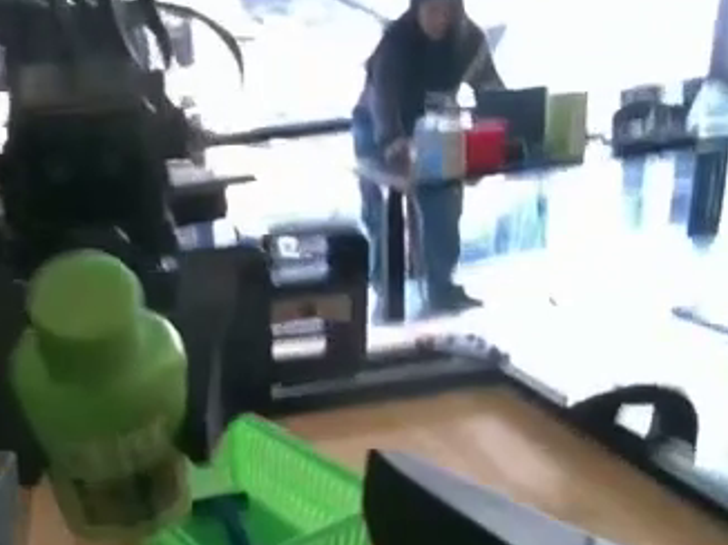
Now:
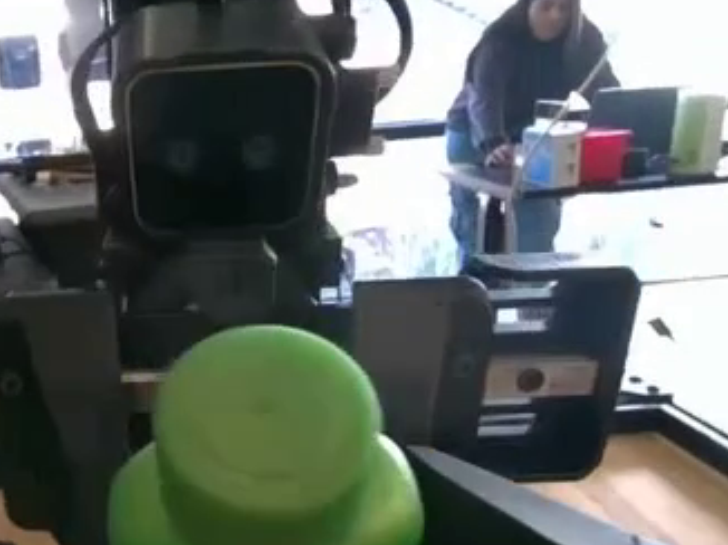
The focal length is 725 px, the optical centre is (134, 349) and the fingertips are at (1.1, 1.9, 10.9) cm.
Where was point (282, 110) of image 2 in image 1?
[122, 137]
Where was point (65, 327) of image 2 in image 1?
out of view
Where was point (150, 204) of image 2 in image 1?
[39, 206]
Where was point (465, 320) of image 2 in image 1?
[251, 268]
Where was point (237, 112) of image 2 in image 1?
[93, 140]
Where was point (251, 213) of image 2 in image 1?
[108, 209]
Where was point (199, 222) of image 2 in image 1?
[74, 217]
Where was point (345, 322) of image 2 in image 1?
[175, 279]
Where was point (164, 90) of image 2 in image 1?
[42, 127]
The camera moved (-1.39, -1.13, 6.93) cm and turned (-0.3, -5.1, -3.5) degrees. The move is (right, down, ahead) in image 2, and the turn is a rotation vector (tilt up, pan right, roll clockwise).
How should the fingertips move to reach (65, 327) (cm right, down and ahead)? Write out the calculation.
Match in image 1: out of view, so can't triangulate
Estimated depth ≈ 15.5 cm
Right of the camera = (x − centre x) × depth / focal length = (65 − 134) × 15.5 / 725 = -1.5 cm
Down from the camera = (y − centre y) × depth / focal length = (327 − 349) × 15.5 / 725 = -0.5 cm
Offset = (right, down, depth) − fingertips = (-1.5, -0.5, 15.5) − (1.1, 1.9, 10.9) = (-2.6, -2.4, 4.6) cm
Would closing now pinch that exact spot? no
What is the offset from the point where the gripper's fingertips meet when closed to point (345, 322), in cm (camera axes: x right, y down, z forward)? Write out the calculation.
Match in image 1: (175, 279)
Lens distortion: small
With the camera's turn undone = (175, 279) rotated by (0.3, 5.1, 3.5) degrees = (245, 279)
Disparity in x = 245 − 345 = -100 px
Pixels from centre = 245 − 134 = 111 px
Depth = (focal length × move right − pixels from centre × move ahead) / disparity = (725 × (-1.39) − 111 × 6.93) / (-100) = (-1007.75 − 769.23) / (-100) = -1776.98 / (-100) = 17.8 cm
Right of the camera = (x − centre x) × depth / focal length = (345 − 134) × 17.8 / 725 = 5.2 cm
Down from the camera = (y − centre y) × depth / focal length = (322 − 349) × 17.8 / 725 = -0.7 cm
Offset = (right, down, depth) − fingertips = (5.2, -0.7, 17.8) − (1.1, 1.9, 10.9) = (4.1, -2.6, 6.9) cm
Would closing now pinch that exact spot? no
